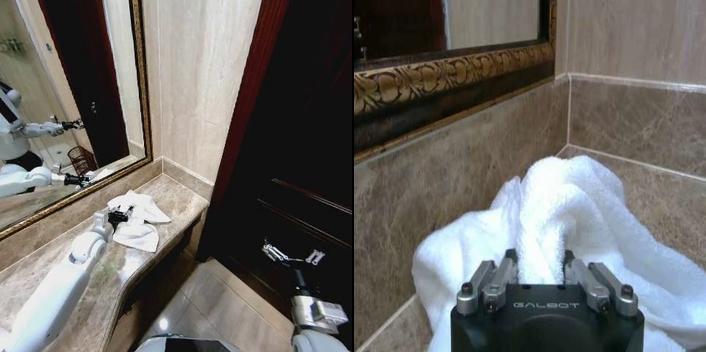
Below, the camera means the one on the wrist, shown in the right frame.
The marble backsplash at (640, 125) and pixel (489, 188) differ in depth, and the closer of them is pixel (489, 188).
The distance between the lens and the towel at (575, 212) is 20 cm.
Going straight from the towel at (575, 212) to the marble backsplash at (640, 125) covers 34 cm.
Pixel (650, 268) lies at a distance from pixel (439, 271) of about 19 cm.
